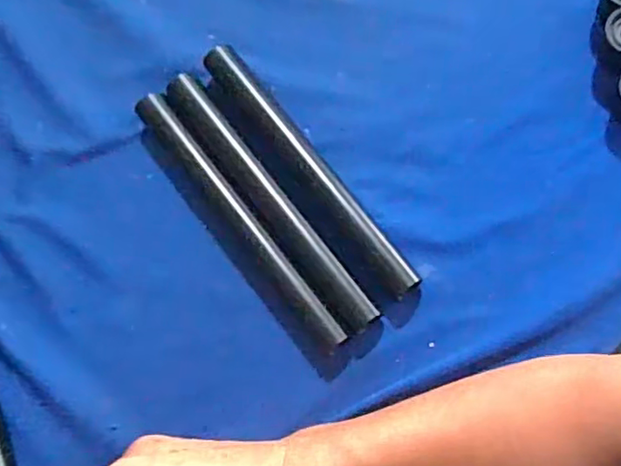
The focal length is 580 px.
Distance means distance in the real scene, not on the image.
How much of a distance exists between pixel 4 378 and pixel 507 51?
42.1cm

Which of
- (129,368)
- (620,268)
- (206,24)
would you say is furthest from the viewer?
(206,24)

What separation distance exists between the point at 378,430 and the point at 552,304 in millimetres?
146

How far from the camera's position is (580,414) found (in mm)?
296

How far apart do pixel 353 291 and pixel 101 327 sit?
178mm

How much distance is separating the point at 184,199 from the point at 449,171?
0.189 meters

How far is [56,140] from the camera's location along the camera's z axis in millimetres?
479

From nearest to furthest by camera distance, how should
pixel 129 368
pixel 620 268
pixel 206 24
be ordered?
1. pixel 620 268
2. pixel 129 368
3. pixel 206 24

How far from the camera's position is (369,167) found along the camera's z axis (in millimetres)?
428

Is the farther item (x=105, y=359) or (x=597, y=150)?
(x=105, y=359)

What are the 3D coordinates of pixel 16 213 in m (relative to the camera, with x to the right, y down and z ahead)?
(-0.198, -0.012, 0.470)

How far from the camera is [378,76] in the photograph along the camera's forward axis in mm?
452

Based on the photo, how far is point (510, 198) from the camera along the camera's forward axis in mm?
395

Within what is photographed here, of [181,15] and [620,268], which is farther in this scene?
[181,15]

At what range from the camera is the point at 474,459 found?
0.316 m

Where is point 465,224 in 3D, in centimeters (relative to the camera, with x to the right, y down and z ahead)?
(11.1, -0.6, 40.1)

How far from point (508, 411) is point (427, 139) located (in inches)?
8.21

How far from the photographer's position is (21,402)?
1.426ft

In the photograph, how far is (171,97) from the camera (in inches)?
17.54

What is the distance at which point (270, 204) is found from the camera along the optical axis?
1.370 ft

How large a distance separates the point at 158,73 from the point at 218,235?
138 mm

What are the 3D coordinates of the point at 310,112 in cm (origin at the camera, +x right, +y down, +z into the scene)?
(0.4, -8.8, 44.4)
